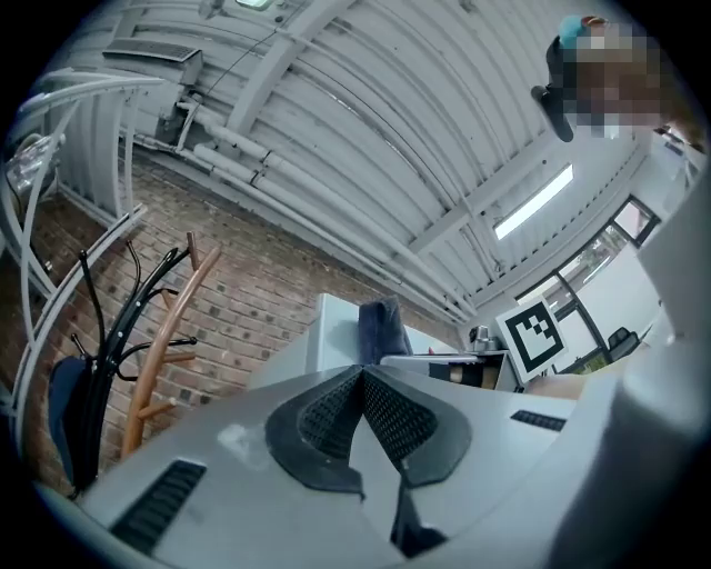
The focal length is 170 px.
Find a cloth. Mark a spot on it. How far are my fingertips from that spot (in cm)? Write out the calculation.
Where the fingertips would meet: at (370, 362), depth ≈ 11.0 cm
Cloth: at (382, 330), depth ≈ 19.2 cm
Forward = object depth - fingertip depth = 19.2 - 11.0 = 8.2 cm
Right of the fingertips ≈ 2.0 cm
Down from the fingertips ≈ 0.0 cm
Total distance = √(forward² + right² + down²) = √(8.2² + 2.0² + 0.0²) = 8.4 cm
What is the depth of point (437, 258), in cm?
202.7
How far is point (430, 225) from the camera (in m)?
1.669
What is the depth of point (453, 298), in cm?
202.9
